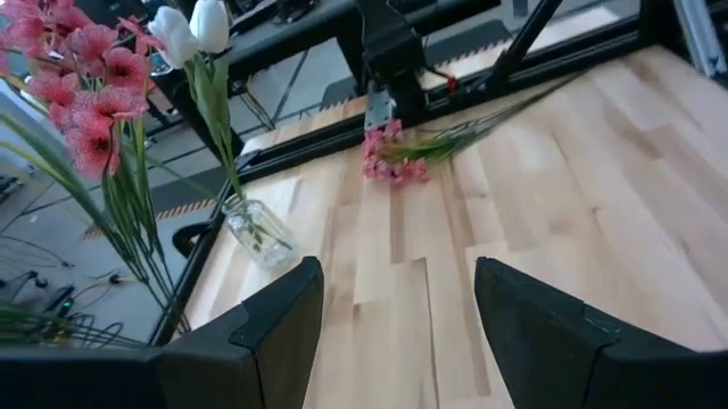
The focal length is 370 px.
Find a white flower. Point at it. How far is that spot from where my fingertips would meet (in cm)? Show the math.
Where the fingertips would meet: pixel (401, 272), depth ≈ 11.0 cm
White flower: pixel (208, 22), depth ≈ 32.7 cm
Forward = object depth - fingertip depth = 32.7 - 11.0 = 21.7 cm
Right of the fingertips ≈ -15.2 cm
Down from the fingertips ≈ -18.6 cm
Total distance = sqrt(forward^2 + right^2 + down^2) = sqrt(21.7^2 + (-15.2)^2 + (-18.6)^2) = 32.4 cm
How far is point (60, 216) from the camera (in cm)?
359.5
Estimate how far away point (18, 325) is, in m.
2.457
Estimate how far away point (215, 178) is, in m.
2.890
